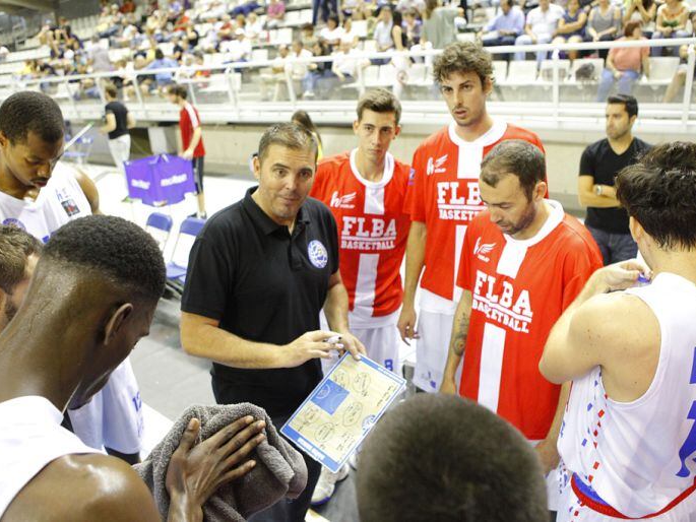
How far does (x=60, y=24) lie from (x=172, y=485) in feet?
81.4

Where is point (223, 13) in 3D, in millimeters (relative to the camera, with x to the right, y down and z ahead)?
(-3514, -6955, 14884)

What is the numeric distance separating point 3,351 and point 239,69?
1046 cm

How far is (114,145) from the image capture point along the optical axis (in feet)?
31.2

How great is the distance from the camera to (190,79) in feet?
35.1

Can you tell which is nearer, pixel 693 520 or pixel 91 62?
pixel 693 520

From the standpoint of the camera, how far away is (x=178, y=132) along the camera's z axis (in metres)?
12.8

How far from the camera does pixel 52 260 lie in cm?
103

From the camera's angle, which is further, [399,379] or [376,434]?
[399,379]

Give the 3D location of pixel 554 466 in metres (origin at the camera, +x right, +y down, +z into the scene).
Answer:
(0.83, 0.83, 2.15)

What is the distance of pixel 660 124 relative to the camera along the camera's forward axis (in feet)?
20.8

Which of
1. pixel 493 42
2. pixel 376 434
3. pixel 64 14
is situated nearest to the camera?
pixel 376 434

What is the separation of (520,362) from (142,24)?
2018 cm

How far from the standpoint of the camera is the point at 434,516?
61cm

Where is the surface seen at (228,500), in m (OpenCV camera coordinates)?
(-0.30, 0.59, 1.31)

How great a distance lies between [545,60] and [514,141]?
18.5 ft

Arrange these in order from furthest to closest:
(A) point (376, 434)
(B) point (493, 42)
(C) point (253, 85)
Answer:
1. (C) point (253, 85)
2. (B) point (493, 42)
3. (A) point (376, 434)

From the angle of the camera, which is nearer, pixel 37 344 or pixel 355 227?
pixel 37 344

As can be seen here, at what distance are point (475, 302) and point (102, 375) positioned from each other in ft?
5.54

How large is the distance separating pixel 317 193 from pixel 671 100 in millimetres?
5182

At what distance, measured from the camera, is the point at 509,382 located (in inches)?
89.2

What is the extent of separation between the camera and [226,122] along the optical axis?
11283 mm

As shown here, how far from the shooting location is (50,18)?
23.9 metres
